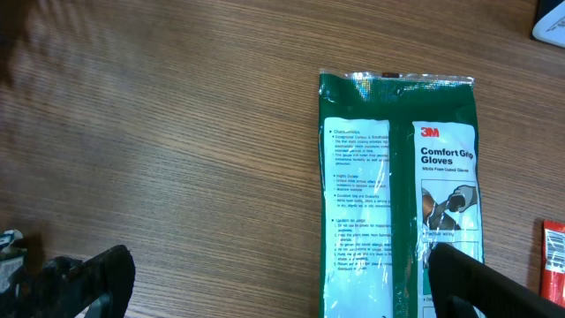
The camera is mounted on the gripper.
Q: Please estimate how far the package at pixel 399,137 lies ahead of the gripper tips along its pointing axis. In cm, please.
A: Approximately 14.4 cm.
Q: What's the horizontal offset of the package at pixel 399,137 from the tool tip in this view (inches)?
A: 3.7 in to the right.
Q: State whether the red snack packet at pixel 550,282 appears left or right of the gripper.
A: Right.
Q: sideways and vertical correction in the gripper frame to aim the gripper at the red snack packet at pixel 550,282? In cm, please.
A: 21.6 cm to the right, 11.7 cm down.
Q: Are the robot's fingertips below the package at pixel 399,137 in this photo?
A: Yes.
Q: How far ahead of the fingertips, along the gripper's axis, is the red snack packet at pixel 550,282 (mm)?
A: Approximately 92 mm.
